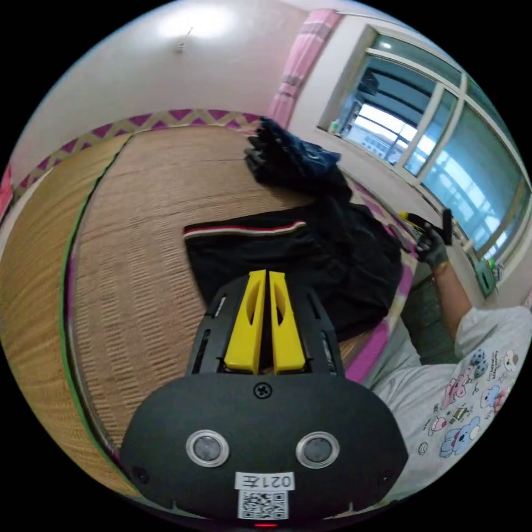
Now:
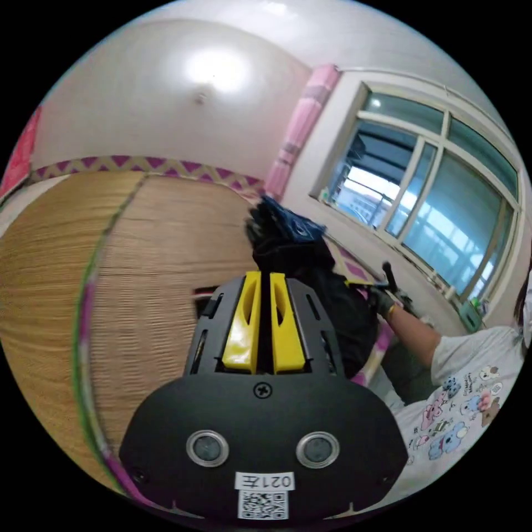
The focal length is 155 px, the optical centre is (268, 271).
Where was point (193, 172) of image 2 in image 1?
[183, 119]
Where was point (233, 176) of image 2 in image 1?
[229, 115]
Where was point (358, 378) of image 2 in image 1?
[384, 325]
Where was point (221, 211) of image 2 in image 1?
[217, 148]
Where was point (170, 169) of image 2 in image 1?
[157, 122]
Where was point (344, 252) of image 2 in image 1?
[359, 187]
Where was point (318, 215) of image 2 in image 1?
[329, 145]
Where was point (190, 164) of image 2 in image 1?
[179, 112]
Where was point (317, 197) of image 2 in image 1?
[327, 128]
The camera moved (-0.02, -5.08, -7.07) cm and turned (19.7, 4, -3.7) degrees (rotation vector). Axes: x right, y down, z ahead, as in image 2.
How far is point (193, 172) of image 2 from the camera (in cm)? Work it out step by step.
Match in image 1: (183, 119)
Lens distortion: too large to triangulate
Depth ~ 137.1 cm
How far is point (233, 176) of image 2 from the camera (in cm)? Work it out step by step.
Match in image 1: (229, 115)
Lens distortion: too large to triangulate
Depth ~ 163.9 cm
